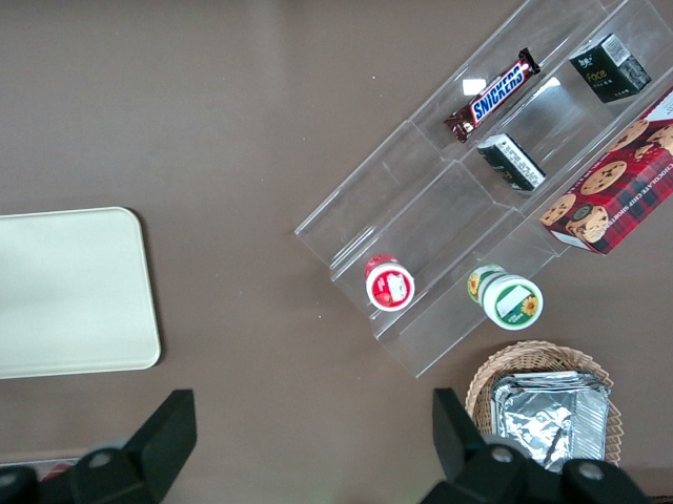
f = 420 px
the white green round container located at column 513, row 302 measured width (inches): 1.9
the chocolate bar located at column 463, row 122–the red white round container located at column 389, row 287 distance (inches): 9.3
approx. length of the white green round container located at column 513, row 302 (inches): 3.2
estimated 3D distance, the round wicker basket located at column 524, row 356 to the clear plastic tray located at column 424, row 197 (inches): 11.2
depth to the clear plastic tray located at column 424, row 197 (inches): 23.9
